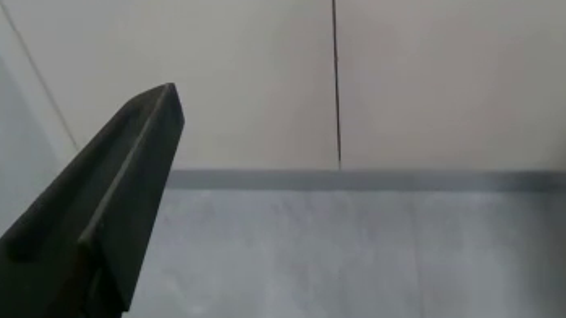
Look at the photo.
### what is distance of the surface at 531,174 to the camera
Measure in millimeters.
903mm or so.

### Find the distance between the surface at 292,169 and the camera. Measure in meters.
Looks like 0.865m.

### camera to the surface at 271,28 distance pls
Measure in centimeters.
Somewhere near 65.6cm.

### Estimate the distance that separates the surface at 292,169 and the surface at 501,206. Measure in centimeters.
It's about 38.0cm.

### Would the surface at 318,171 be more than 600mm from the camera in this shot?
yes

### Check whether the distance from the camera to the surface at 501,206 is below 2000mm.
yes

